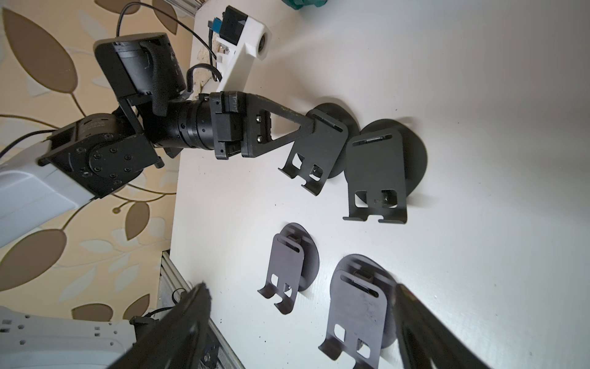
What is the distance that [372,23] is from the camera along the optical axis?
231mm

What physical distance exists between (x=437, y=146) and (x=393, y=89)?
0.070m

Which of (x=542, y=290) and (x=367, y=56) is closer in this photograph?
(x=542, y=290)

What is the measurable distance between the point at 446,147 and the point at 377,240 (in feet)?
0.343

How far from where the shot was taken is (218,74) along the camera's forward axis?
254 mm

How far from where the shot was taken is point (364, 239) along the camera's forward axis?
0.752 feet

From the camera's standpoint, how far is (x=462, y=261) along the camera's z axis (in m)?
0.172

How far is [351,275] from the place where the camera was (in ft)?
0.718

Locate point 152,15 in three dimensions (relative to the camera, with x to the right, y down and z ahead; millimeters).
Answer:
(-420, -438, 586)

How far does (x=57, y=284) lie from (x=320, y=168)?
2.479 feet

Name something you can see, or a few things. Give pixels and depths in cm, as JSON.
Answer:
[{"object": "held stand", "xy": [322, 145], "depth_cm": 25.1}, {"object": "neighbour stand", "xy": [380, 172], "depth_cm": 20.4}]

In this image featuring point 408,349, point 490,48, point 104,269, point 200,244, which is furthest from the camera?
point 104,269

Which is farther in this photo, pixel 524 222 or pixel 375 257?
pixel 375 257

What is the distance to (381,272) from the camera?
0.704 ft

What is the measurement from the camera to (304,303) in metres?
0.282

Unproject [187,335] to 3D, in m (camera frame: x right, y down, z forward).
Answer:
(-0.043, 0.056, 0.080)

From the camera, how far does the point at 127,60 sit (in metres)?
0.221

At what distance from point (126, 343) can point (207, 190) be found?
12.02 inches
